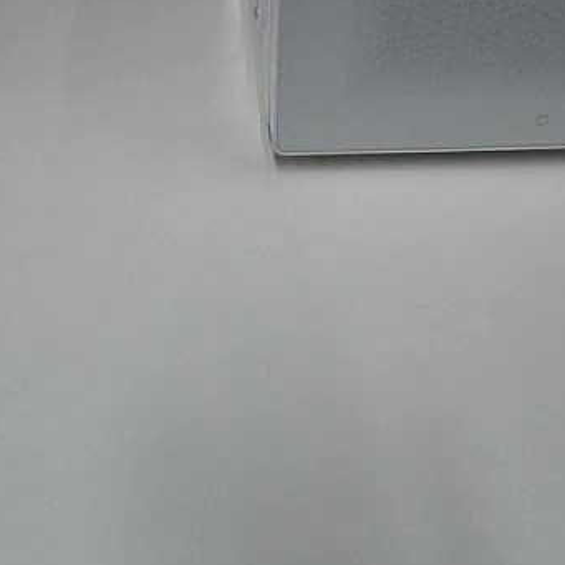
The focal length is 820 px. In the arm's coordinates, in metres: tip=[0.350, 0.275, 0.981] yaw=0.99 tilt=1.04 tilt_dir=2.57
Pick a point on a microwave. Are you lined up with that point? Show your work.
Microwave: pixel (429, 25)
Spot straight below the gripper: below the picture
Error right in the picture ≈ 0.070 m
Error up in the picture ≈ 0.339 m
Picture right, in the arm's axes = (cos(yaw), sin(yaw)) = (cos(0.99), sin(0.99)) = (0.549, 0.836)
Picture up, in the arm's axes = (-sin(yaw), cos(yaw)) = (-0.836, 0.549)
Move = error right × picture right + error up × picture up = 0.070 × (0.549, 0.836) + 0.339 × (-0.836, 0.549) = (-0.245, 0.245) m
New position = tip + move = (0.350, 0.275) + (-0.245, 0.245) = (0.105, 0.520) m
Length of the move = √((-0.245)² + 0.245²) = 0.346 m
Lined up (within 0.02 m)? 0.346 ≥ 0.02, so no
